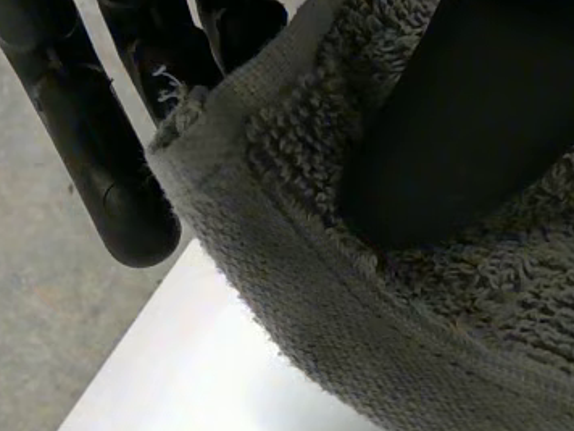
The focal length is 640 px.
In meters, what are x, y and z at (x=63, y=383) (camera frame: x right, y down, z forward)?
(-0.173, 0.131, 0.493)

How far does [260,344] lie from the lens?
0.295 meters

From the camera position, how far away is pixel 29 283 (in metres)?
0.484

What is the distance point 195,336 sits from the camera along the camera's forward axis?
373 mm

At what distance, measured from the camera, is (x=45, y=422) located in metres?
0.487

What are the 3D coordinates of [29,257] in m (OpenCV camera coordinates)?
(-0.193, 0.032, 0.485)

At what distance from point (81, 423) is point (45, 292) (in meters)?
0.103

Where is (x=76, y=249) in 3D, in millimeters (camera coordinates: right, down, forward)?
(-162, 27, 498)

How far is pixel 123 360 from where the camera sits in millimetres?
467

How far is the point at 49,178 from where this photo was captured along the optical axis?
49.0cm

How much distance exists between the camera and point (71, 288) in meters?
0.496

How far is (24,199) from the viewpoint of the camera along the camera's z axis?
48.3 centimetres

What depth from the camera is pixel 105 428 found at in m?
0.400
